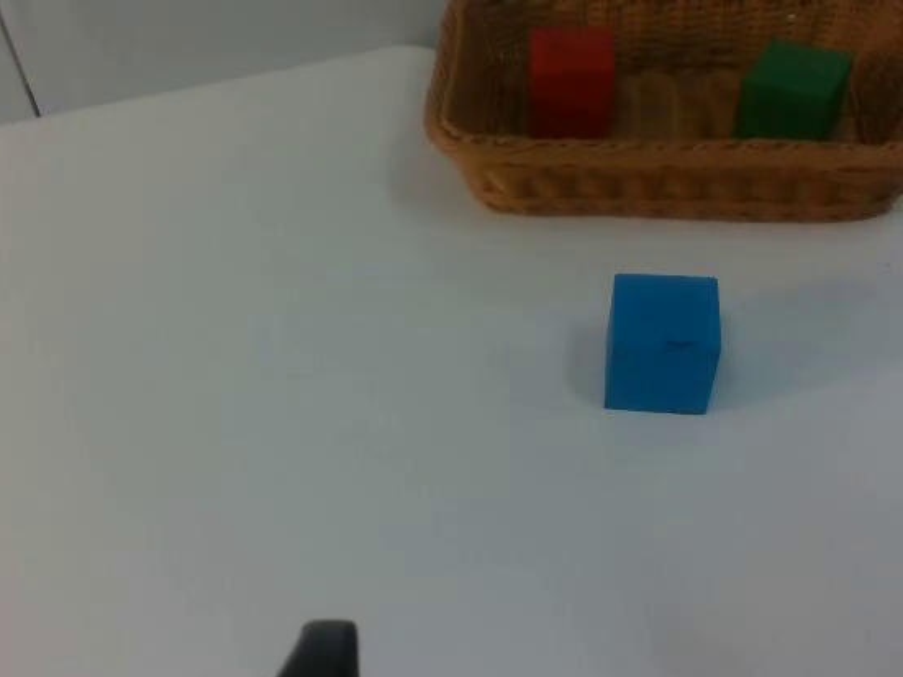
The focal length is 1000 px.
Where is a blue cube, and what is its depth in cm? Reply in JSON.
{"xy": [662, 343], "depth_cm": 46.5}
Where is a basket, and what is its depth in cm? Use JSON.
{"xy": [641, 176], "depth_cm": 55.3}
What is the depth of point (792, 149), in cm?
52.4
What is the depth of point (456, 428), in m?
0.504
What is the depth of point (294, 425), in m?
0.514
